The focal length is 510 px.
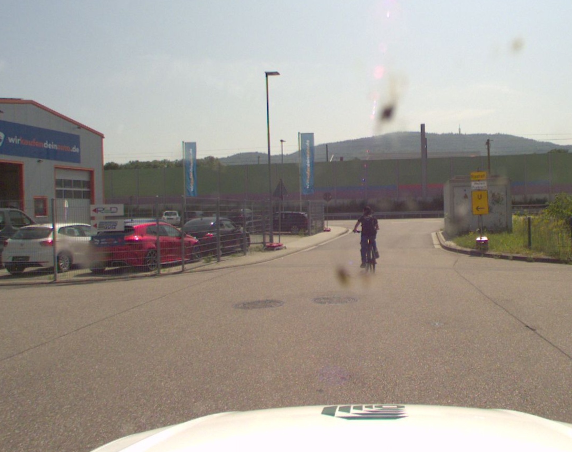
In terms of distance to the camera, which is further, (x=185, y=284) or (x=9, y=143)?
(x=9, y=143)

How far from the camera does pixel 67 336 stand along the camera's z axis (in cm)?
692

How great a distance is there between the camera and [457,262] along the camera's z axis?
1420 cm

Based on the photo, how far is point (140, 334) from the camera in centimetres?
677

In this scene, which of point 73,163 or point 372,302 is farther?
point 73,163

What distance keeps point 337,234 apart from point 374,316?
2440 centimetres

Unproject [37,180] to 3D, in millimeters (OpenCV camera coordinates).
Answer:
(-15985, -2983, 36291)

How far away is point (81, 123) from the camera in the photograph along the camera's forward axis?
40.4 metres

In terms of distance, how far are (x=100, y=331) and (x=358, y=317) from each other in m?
3.39

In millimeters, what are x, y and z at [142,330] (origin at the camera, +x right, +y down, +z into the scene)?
(-1792, 1330, 6997)

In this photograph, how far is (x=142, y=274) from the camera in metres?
14.4

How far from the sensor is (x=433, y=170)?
58.0m

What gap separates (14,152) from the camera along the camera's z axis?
3459 centimetres

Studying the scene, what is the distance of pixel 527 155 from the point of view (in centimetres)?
5477

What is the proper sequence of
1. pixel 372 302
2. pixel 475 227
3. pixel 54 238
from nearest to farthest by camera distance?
pixel 372 302
pixel 54 238
pixel 475 227

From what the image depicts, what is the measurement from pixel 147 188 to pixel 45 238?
2151 inches

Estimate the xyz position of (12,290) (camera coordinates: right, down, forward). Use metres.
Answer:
(-5.94, 1.41, 12.43)

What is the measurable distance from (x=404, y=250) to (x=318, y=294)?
10.7 m

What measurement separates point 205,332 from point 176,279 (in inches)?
253

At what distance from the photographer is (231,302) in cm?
874

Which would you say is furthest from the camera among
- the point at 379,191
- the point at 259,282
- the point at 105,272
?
the point at 379,191

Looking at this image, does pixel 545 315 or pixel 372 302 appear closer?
pixel 545 315

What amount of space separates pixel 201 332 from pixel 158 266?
822 cm
